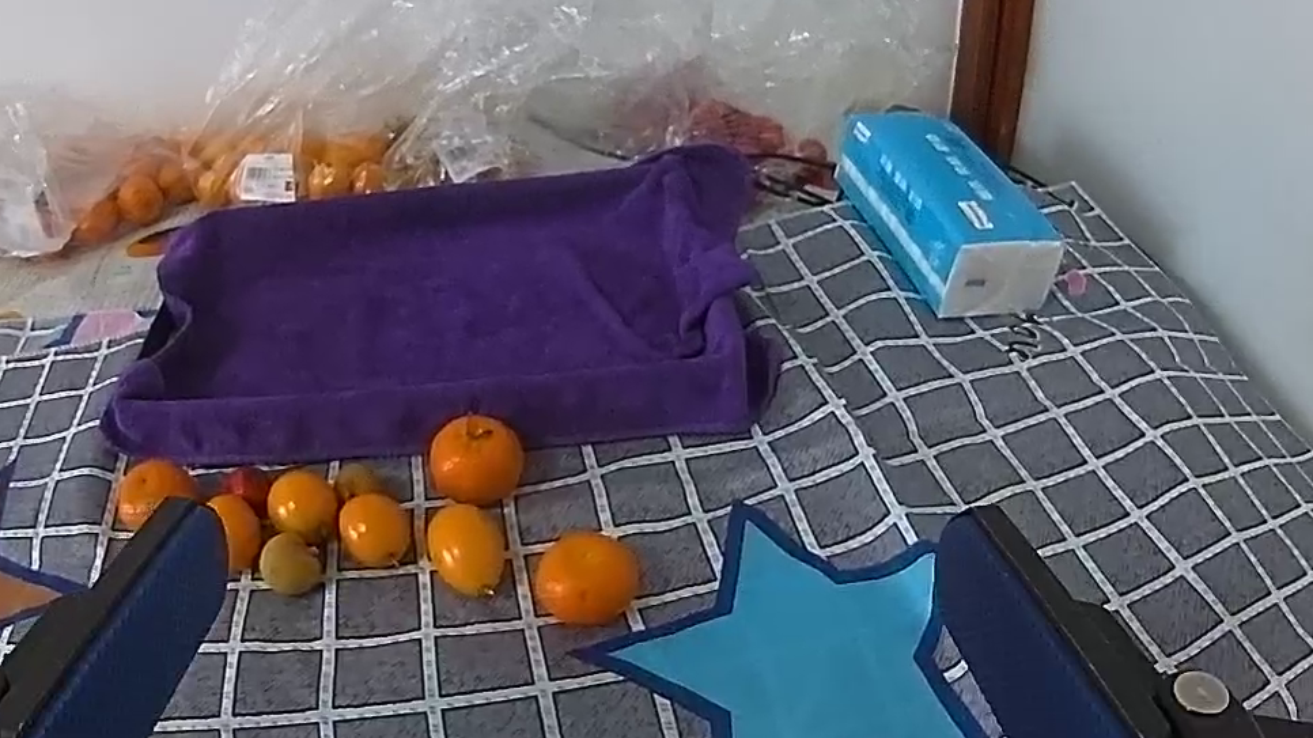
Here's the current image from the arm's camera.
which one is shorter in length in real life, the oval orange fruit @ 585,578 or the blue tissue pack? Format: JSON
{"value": "oval orange fruit"}
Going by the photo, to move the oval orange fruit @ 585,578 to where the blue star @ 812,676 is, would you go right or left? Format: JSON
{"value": "right"}
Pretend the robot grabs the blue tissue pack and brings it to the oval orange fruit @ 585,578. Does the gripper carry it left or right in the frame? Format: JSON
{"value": "left"}
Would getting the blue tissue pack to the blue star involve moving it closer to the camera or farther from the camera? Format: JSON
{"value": "closer"}
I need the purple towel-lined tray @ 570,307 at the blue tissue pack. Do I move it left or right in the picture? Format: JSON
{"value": "right"}
